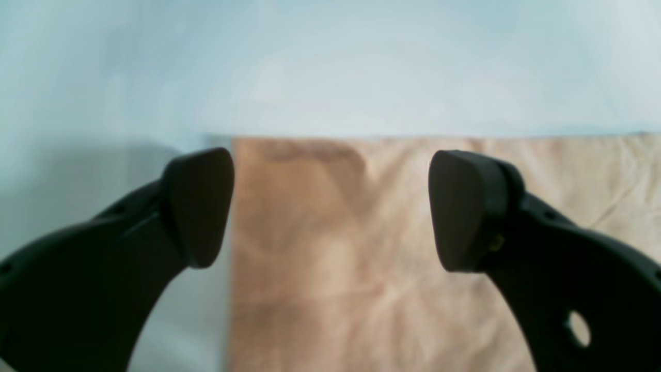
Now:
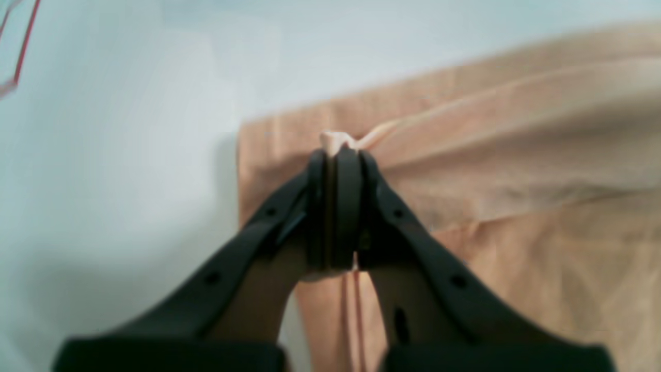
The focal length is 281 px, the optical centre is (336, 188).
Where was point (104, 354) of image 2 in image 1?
on the gripper
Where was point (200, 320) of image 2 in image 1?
on the gripper
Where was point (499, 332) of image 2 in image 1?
on the gripper
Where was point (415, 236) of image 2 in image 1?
on the gripper
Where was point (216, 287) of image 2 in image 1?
on the gripper
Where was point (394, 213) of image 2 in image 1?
on the gripper
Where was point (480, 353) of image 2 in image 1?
on the gripper
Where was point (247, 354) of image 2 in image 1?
on the gripper
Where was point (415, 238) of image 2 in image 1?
on the gripper
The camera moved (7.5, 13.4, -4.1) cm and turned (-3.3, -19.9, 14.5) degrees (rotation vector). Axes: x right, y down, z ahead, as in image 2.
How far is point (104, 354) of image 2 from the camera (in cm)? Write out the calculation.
Same point in image 1: it moves with the camera, so can't triangulate
Estimated depth ≈ 4.1 cm
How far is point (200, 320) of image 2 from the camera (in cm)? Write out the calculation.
Same point in image 1: it moves with the camera, so can't triangulate
Estimated depth ≈ 5.2 cm
